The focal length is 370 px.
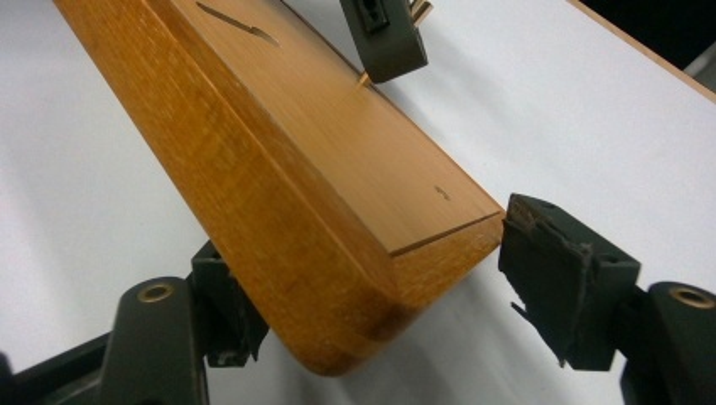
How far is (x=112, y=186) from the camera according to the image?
132 mm

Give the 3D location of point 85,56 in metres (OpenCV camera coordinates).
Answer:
(-0.123, -0.066, 0.165)

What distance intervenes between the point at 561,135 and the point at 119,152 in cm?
23.0

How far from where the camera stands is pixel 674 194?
213mm

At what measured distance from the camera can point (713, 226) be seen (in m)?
0.205

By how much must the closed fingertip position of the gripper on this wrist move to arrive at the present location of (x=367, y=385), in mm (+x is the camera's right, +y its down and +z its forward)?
(-6, 51, 2)

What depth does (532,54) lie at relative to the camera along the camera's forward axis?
27.3 cm

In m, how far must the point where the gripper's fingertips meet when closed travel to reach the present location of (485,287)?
0.060

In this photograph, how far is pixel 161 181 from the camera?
5.46 inches

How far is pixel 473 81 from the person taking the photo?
23.0cm

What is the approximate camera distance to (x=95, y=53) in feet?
0.228

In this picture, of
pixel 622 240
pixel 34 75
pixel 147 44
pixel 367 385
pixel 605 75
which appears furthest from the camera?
pixel 605 75

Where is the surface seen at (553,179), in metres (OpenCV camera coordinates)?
(0.104, -0.012, 0.194)

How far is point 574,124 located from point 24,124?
0.281 metres

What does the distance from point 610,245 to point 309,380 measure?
0.089 m

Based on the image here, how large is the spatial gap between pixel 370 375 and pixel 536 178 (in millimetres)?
134

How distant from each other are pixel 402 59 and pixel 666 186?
0.628 ft

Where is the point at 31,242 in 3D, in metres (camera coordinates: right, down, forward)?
(-0.103, 0.013, 0.115)

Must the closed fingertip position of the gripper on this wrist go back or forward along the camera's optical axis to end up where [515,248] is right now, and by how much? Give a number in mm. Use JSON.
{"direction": "back", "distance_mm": 25}

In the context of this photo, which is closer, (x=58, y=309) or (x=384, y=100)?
(x=58, y=309)

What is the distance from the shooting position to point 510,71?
0.250 meters

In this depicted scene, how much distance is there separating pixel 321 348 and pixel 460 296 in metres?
0.103

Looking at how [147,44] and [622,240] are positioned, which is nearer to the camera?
[147,44]

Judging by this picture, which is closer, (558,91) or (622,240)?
(622,240)

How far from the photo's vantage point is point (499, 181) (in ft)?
0.601

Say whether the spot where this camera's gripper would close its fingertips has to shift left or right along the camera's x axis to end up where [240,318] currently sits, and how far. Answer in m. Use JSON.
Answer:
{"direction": "left", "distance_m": 0.030}

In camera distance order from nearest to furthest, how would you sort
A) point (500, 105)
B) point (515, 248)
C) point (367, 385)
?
point (515, 248) → point (367, 385) → point (500, 105)
